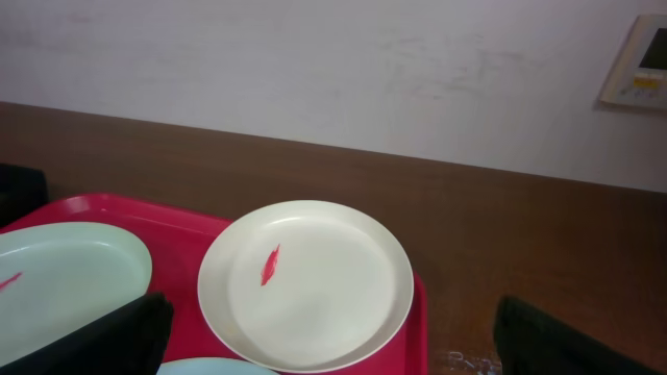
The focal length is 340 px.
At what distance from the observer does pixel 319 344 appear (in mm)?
264

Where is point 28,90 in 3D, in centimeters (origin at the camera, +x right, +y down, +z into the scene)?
(-60.1, -19.2, 66.7)

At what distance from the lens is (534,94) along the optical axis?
1.773 feet

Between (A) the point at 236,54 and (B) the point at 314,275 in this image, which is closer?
(B) the point at 314,275

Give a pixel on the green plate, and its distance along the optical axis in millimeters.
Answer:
[63,292], 289 millimeters

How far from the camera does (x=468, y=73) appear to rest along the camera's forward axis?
0.540 metres

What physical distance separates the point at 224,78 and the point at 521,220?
0.531 meters

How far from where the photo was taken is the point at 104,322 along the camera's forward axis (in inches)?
2.84

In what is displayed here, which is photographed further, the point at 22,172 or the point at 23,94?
the point at 23,94

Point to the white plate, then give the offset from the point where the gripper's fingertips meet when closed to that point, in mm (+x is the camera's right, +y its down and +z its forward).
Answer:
[307,286], offset (-20, 58, 216)

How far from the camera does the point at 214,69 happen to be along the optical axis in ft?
1.953

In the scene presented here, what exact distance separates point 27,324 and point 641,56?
0.784 metres

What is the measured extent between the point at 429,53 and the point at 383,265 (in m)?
0.367

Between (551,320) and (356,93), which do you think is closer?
(551,320)

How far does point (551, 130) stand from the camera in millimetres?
564

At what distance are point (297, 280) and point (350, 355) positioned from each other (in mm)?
86

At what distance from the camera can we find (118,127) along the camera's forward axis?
2.045ft

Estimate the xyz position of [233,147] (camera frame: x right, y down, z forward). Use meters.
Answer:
(-0.170, -0.068, 0.596)

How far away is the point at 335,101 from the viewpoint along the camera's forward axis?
59.4 cm
